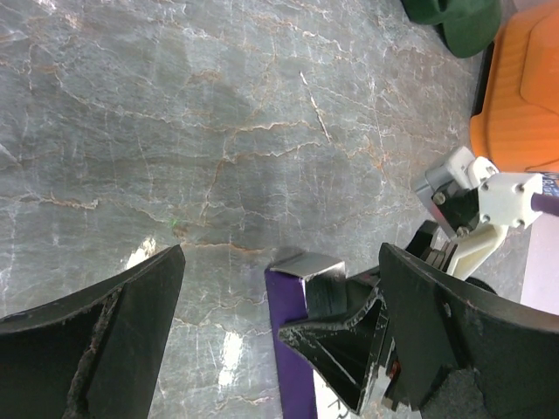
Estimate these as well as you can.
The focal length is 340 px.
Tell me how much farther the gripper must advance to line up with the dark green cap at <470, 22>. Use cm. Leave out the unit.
35.8
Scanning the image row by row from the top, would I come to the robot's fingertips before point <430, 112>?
no
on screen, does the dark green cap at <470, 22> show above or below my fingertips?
above
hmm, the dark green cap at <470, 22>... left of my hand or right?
right
